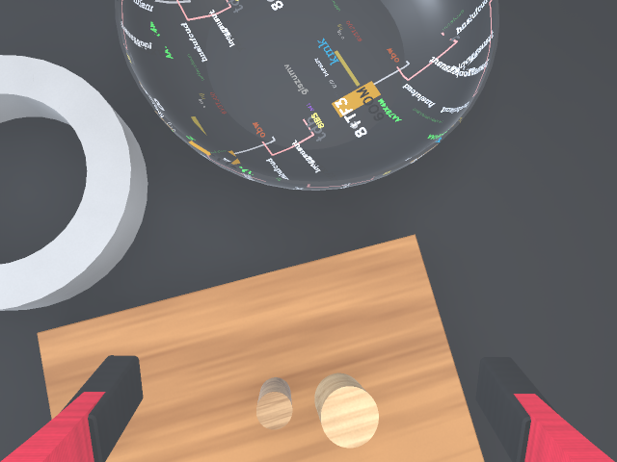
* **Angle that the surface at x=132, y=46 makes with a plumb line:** 10°
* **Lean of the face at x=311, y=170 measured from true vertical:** 51°
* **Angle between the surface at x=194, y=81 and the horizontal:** 31°
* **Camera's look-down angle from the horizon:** 80°
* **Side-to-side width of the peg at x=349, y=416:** 0.8 inches
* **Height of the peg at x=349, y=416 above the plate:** 1.1 inches
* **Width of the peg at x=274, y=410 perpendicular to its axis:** 0.5 inches
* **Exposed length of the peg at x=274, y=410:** 1.1 inches
